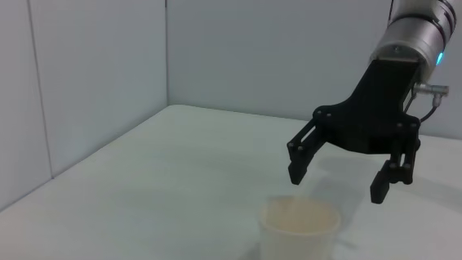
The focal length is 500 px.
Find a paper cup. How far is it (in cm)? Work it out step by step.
Position in the image: (296, 248)
Edges: (259, 240), (328, 257)
Span in the image = sqrt((328 - 259)^2 + (257 - 240)^2) = 71 px
Physical span ≈ 6.4 cm
Distance from the camera = focal length * physical span / span in the image = 500 * 6.4 / 71 = 45.1 cm
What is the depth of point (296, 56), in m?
0.878
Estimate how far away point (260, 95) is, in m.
0.934
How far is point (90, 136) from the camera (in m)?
0.758
